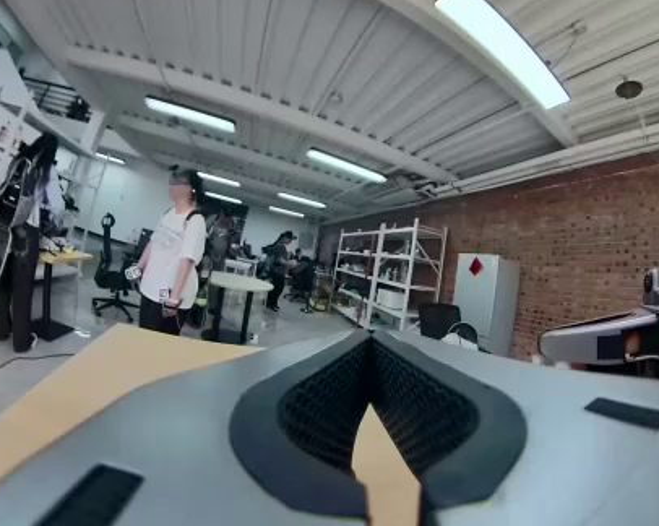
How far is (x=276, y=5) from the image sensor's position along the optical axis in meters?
1.172

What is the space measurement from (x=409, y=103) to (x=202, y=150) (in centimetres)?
430.3

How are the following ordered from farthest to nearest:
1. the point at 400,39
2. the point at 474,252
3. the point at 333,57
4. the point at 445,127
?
the point at 474,252, the point at 445,127, the point at 333,57, the point at 400,39

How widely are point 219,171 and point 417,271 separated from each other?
448.6cm

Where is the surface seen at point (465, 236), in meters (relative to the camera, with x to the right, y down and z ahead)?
(1.951, -0.335, 3.200)

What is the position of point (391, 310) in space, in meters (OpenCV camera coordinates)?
(0.896, 0.719, 3.547)

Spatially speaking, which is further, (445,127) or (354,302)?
(354,302)

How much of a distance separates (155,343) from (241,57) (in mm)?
2432

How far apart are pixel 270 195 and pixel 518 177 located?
4.861m

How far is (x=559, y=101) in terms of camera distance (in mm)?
981

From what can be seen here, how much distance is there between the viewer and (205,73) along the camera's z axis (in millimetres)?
2117

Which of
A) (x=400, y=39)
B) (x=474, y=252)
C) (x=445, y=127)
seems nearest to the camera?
(x=400, y=39)

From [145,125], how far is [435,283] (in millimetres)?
5620

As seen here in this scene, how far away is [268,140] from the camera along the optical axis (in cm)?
364.9

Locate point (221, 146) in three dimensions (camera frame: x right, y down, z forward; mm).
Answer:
(-2009, -2003, 3981)

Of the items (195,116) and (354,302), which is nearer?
(195,116)

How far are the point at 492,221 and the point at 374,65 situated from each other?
2454 millimetres

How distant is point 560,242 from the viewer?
192.8 cm

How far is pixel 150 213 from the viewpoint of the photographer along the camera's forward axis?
4994 mm

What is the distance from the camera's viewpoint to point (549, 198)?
2.043 m

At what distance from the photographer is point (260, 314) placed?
429.2 cm

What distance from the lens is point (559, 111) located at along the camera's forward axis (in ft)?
4.602

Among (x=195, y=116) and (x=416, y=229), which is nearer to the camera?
(x=195, y=116)
